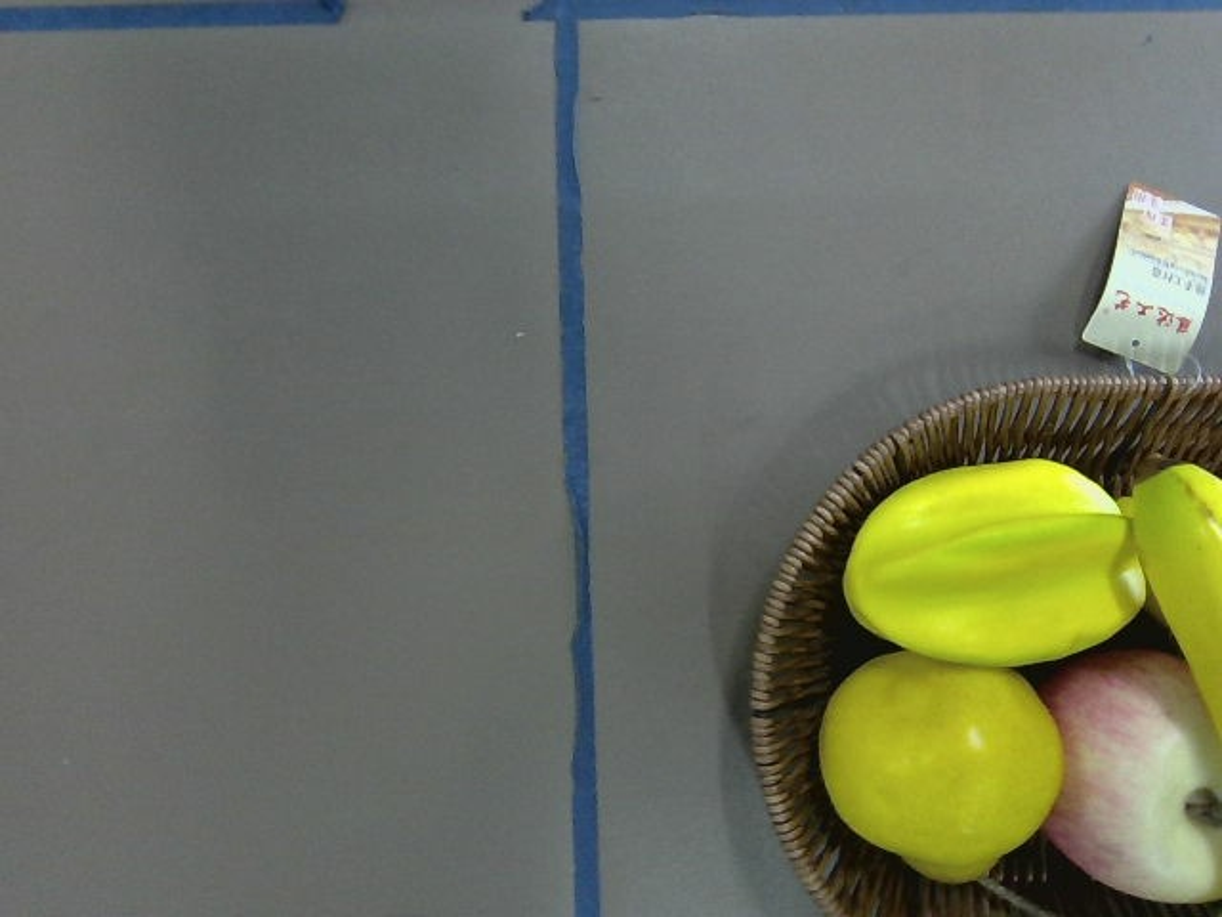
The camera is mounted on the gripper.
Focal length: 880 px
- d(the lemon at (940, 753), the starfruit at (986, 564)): 6 cm.
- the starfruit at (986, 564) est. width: 9 cm.
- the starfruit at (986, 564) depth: 29 cm.
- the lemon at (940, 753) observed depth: 28 cm.
